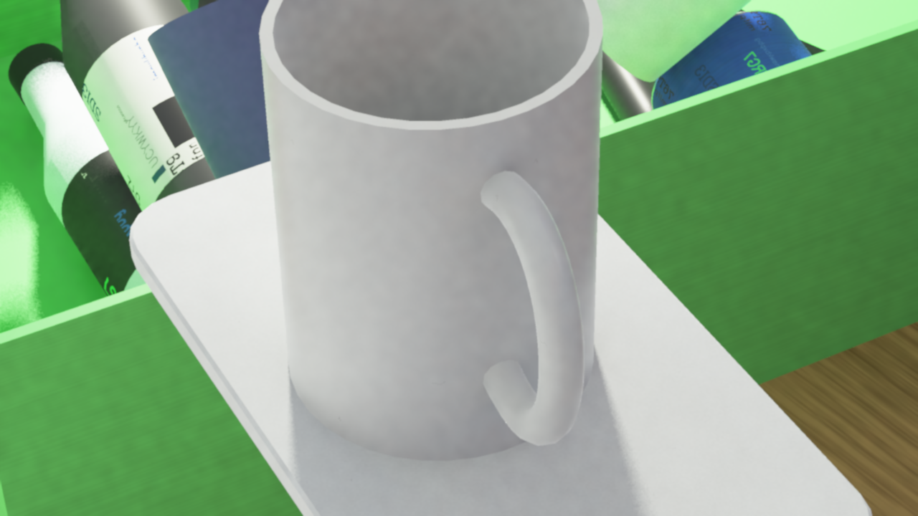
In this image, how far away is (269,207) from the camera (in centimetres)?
63.9

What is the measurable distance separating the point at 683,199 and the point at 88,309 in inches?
9.88

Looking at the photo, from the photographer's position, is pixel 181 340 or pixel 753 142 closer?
pixel 181 340

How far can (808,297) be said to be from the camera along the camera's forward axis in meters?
1.01

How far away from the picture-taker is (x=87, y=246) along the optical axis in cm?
104.6

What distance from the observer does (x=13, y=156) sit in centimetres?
115.7

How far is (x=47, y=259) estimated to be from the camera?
1.10 m

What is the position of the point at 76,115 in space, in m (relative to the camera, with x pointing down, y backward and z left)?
(-0.067, -1.093, 0.179)

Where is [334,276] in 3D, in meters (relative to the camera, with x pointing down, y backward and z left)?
(0.004, -0.536, 0.029)

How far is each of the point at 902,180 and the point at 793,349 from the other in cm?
9.0

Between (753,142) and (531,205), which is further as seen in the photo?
(753,142)

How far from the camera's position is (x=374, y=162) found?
0.51 meters

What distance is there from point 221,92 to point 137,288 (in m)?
0.10

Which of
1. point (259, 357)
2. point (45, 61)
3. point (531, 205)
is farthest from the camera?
point (45, 61)

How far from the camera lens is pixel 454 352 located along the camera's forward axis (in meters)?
0.54

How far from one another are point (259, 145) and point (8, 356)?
0.13m

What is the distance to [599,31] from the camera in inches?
20.67
